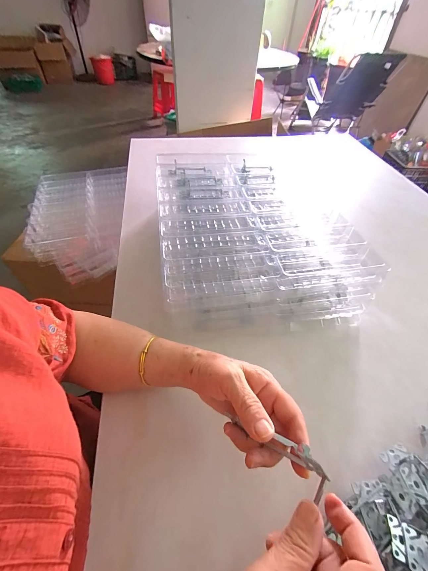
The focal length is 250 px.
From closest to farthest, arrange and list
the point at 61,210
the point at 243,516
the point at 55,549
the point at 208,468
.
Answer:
the point at 55,549 < the point at 243,516 < the point at 208,468 < the point at 61,210

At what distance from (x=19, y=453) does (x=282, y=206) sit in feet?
1.749

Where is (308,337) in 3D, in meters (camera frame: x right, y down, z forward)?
(0.160, 0.088, 0.429)

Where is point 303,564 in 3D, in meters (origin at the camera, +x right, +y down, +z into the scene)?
(0.060, 0.188, 0.171)

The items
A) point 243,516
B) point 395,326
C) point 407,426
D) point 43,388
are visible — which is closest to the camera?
point 43,388

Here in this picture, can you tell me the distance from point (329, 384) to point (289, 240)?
244 mm

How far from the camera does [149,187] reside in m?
0.757

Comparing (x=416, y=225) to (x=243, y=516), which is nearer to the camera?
(x=243, y=516)

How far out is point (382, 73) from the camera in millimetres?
1759

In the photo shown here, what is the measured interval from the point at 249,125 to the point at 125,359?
5.929 feet

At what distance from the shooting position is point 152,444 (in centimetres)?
32.8

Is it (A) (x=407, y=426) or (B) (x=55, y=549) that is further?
(A) (x=407, y=426)

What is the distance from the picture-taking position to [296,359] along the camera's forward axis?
0.404m

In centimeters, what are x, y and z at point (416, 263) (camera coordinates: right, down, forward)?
(45.4, -4.9, 56.9)

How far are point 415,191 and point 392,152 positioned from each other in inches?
64.85

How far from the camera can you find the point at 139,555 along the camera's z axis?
263 mm

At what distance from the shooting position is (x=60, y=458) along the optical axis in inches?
8.31

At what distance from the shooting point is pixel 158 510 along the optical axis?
287 millimetres

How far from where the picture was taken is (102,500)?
11.43 inches

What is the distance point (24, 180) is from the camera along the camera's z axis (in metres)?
2.033

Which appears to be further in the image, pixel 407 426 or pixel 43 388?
pixel 407 426

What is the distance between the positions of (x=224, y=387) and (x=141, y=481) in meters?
0.170

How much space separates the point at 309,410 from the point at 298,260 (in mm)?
226
